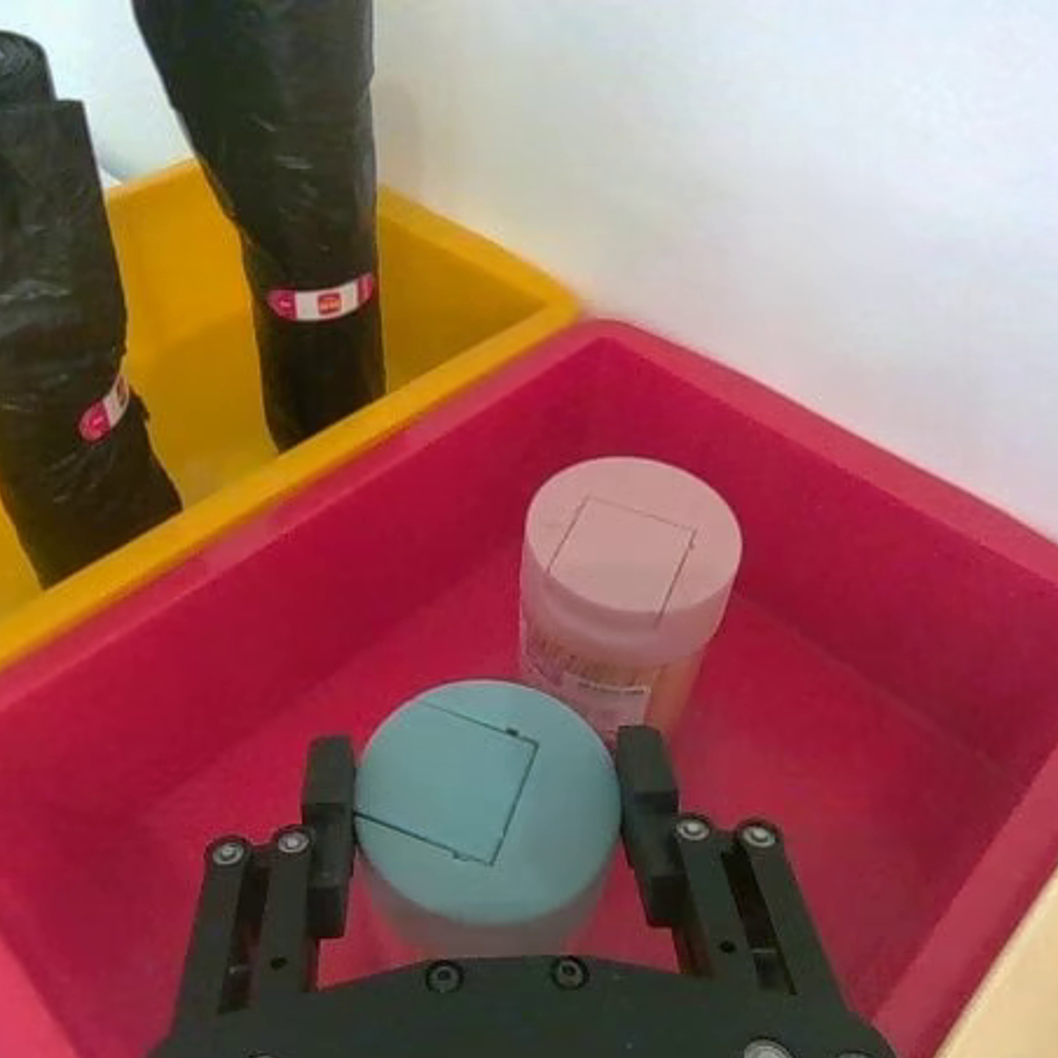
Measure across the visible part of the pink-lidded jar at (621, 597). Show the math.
Actual span ≈ 4.5 cm
Endpoints: (523, 565), (714, 628)
Span in the image = sqrt((714 - 523)^2 + (628 - 565)^2) = 201 px
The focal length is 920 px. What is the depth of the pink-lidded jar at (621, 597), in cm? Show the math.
Depth = focal length * actual span / span in the image = 920 * 4.5 / 201 = 20.6 cm
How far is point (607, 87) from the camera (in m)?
0.260
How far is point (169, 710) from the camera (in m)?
0.232
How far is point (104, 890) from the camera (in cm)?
22.9
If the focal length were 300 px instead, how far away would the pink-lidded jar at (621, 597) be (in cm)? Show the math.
Depth = focal length * actual span / span in the image = 300 * 4.5 / 201 = 6.7 cm
